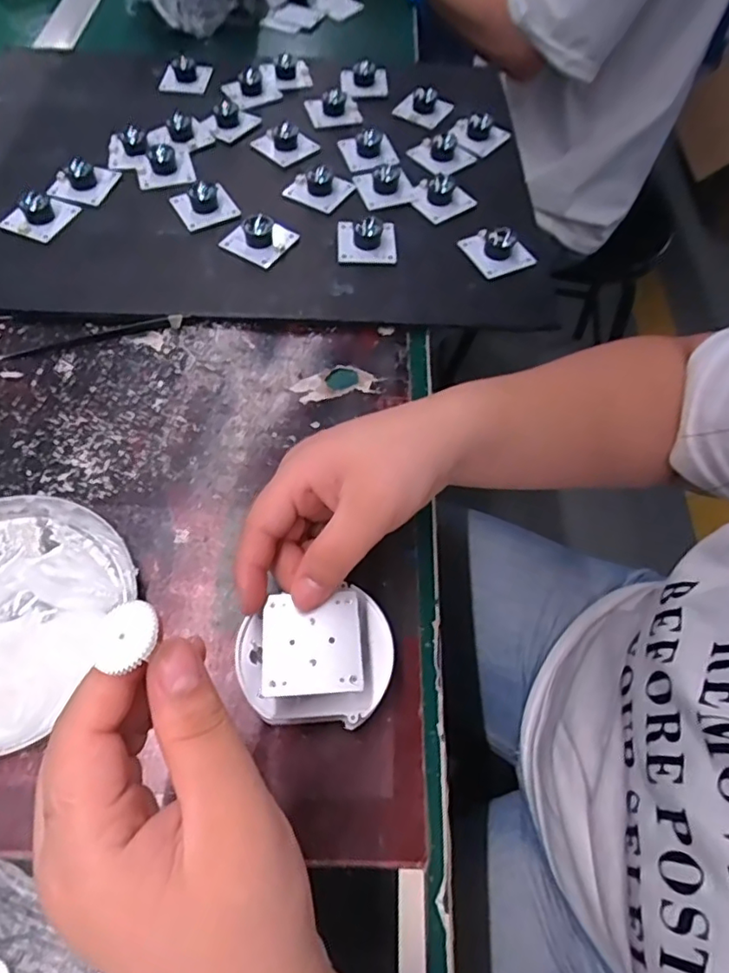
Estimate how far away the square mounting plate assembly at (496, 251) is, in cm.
42.5
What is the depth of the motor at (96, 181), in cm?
45.1
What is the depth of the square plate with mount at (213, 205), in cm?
44.2
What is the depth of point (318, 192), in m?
0.449
